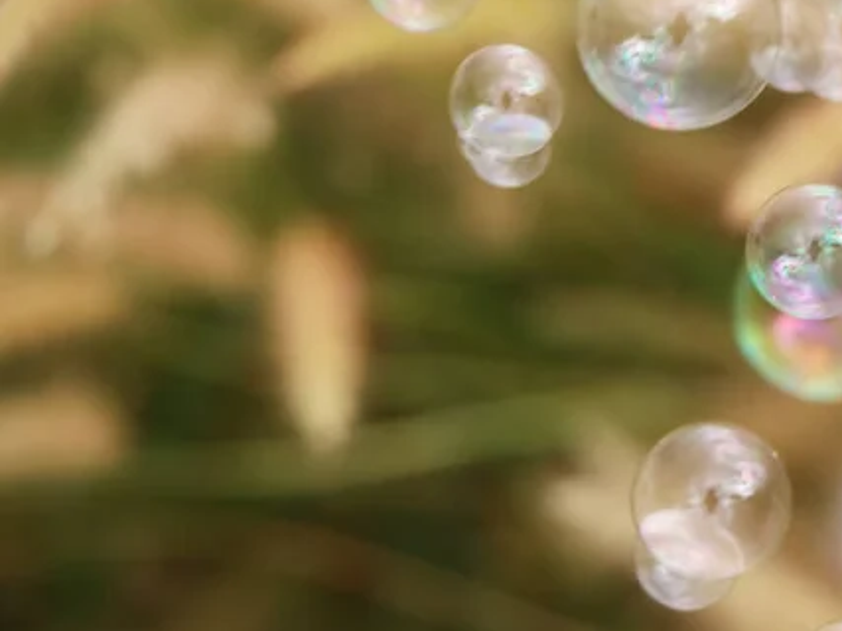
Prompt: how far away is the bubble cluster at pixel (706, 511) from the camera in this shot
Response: 375 mm.

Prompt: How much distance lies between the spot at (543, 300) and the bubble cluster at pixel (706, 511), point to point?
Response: 75 mm.

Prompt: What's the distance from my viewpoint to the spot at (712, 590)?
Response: 380 mm.

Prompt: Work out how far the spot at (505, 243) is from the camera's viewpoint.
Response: 432 mm.

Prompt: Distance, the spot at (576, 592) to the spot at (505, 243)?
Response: 71 mm.

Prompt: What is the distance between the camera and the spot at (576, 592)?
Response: 424 mm.

